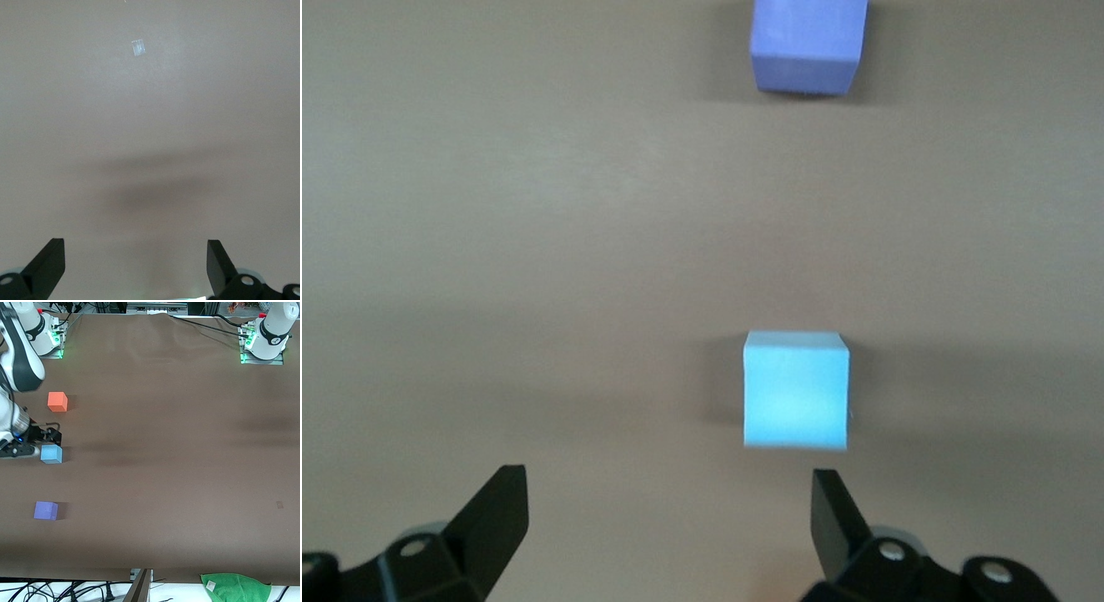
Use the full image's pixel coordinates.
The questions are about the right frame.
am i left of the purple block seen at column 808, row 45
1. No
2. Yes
2
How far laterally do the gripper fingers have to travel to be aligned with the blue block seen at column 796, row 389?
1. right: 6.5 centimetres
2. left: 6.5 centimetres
1
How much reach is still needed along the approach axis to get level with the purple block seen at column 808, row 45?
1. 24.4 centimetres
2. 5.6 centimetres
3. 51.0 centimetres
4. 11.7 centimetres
4
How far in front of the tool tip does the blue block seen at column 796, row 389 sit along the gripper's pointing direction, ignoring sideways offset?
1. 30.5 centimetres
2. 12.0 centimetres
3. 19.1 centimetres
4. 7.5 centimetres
2
